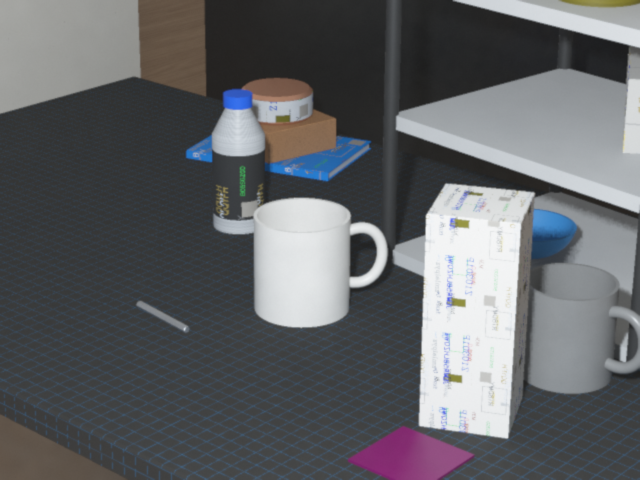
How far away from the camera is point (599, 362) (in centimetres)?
133.3

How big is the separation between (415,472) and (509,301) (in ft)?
0.490

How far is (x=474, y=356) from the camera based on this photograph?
4.084 feet

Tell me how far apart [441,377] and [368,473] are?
0.103 m

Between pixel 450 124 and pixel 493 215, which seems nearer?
pixel 493 215

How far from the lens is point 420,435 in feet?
4.145

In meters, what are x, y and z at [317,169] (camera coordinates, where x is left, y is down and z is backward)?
(0.003, -0.081, -1.825)

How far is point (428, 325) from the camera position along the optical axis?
124.6cm

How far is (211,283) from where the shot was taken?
1.545 m

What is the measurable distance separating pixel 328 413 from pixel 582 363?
0.218 m

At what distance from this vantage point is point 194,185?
180.0 centimetres

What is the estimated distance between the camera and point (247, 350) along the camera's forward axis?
140.8 centimetres

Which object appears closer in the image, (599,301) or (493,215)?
(493,215)

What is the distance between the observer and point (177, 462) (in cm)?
122.6

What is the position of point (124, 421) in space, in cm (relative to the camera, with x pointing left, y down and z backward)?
(15.9, 14.7, -128.6)

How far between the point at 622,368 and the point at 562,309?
76mm

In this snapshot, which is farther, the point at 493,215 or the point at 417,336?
the point at 417,336
